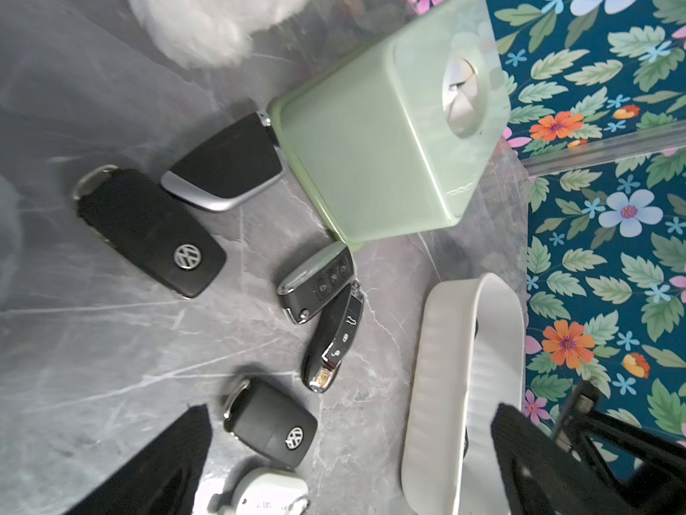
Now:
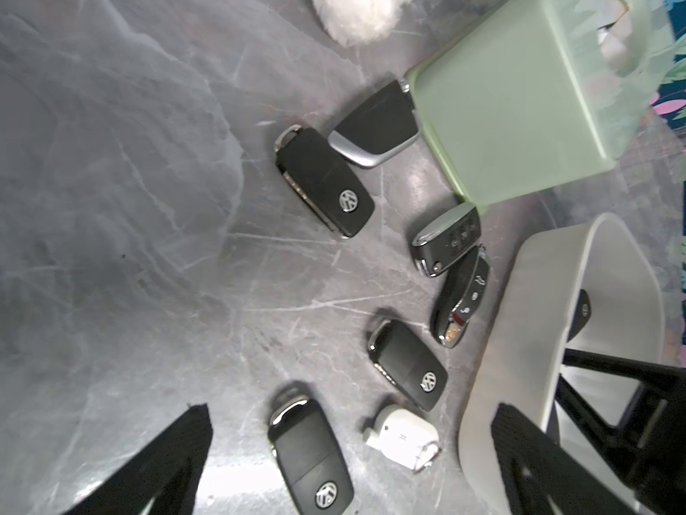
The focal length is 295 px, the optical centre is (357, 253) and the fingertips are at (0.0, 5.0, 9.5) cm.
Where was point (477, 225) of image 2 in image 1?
[349, 265]
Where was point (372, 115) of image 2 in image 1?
[221, 155]
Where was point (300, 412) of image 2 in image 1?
out of view
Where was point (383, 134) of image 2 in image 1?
[237, 175]
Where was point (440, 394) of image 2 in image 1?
[309, 444]
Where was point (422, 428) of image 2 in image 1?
[288, 487]
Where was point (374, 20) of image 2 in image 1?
[219, 46]
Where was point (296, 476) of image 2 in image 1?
out of view
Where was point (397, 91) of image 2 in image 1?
[255, 126]
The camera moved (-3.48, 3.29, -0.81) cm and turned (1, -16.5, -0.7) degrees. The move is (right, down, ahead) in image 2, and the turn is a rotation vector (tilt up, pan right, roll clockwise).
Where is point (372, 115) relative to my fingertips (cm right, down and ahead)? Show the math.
In image 1: (221, 155)
Lens distortion: small
Without the rotation = (221, 155) rotated by (-1, 16.5, 0.7) degrees = (316, 167)
Disparity in x = 316 - 372 = -56 px
Pixels from centre = 316 - 357 = -41 px
Depth = (focal length * move right - pixels from centre * move ahead) / disparity = (295 * (-3.48) - (-41) * (-0.81)) / (-56) = (-1026.6 - 33.21) / (-56) = -1059.81 / (-56) = 18.9 cm
Right of the camera: about 1.0 cm
Down from the camera: about -8.3 cm
Offset = (right, down, depth) - fingertips = (1.0, -8.3, 18.9) - (0.0, 5.0, 9.5) = (1.0, -13.3, 9.4) cm
Between the fingers? no
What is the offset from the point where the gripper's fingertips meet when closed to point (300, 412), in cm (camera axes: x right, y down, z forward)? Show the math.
In image 1: out of view, so can't triangulate
Depth: about 16.1 cm
Right of the camera: about -3.1 cm
Down from the camera: about 8.1 cm
Offset = (right, down, depth) - fingertips = (-3.1, 8.1, 16.1) - (0.0, 5.0, 9.5) = (-3.1, 3.1, 6.6) cm
Between the fingers? no
